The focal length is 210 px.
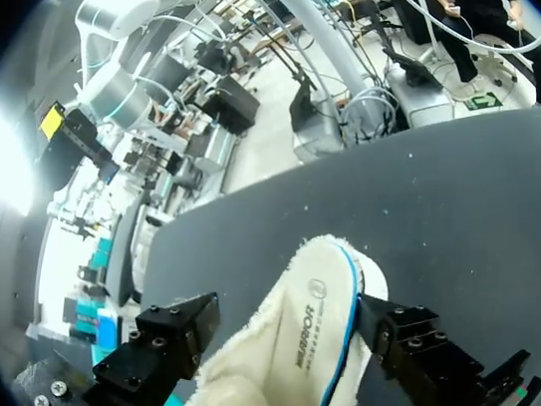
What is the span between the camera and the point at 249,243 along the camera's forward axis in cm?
26.9

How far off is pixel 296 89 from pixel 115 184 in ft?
12.315

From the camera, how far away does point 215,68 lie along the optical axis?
3133 mm

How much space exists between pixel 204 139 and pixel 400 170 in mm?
1939

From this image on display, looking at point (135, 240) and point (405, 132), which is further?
point (135, 240)

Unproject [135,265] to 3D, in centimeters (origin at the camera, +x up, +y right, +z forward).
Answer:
(-35.0, -81.4, 103.6)

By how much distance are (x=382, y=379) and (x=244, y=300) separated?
177 millimetres

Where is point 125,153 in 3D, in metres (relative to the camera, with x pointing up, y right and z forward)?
(0.882, -2.422, 2.833)

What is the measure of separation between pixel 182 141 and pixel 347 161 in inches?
81.55

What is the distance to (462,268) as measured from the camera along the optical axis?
0.102m

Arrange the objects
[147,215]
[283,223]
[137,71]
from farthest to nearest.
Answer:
1. [137,71]
2. [147,215]
3. [283,223]

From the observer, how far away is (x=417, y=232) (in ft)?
0.460

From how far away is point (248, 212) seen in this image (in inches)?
11.74

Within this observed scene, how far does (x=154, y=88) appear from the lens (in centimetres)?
169.5

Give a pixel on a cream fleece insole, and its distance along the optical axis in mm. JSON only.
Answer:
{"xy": [299, 347], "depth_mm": 111}

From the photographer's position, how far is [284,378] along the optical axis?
0.337ft

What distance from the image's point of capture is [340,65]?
695mm

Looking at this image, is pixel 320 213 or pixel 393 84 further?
pixel 393 84
